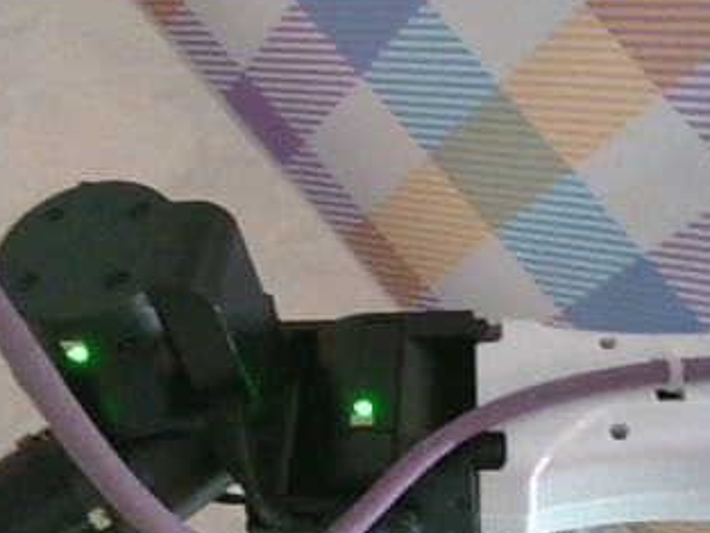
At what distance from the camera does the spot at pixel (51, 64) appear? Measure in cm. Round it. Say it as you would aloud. Sixty-eight centimetres
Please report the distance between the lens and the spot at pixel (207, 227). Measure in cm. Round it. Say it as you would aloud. Twenty-five centimetres
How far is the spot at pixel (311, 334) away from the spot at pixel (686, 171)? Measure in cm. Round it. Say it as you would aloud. Forty-six centimetres
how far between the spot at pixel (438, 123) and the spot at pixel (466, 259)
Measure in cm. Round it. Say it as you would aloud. Twelve centimetres
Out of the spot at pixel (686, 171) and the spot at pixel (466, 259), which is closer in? The spot at pixel (686, 171)
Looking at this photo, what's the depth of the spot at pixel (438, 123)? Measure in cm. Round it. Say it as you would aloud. Seventy-seven centimetres
